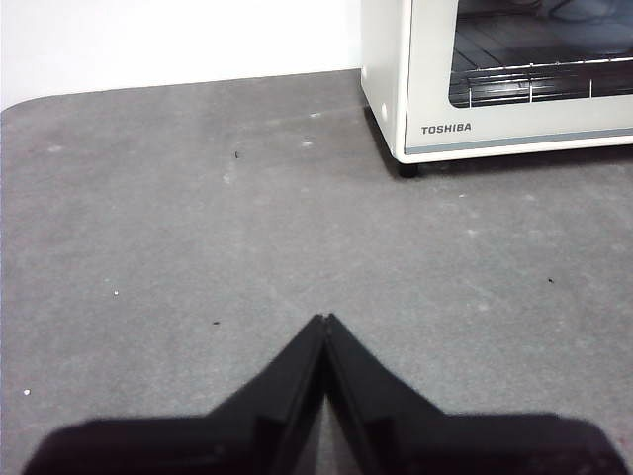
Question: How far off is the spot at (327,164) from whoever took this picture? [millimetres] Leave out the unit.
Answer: 450

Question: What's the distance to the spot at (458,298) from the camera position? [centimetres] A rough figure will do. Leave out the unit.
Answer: 29

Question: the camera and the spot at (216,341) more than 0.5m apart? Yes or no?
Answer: No

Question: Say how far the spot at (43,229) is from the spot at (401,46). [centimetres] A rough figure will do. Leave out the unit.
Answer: 33

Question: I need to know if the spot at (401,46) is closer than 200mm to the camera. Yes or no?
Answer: No

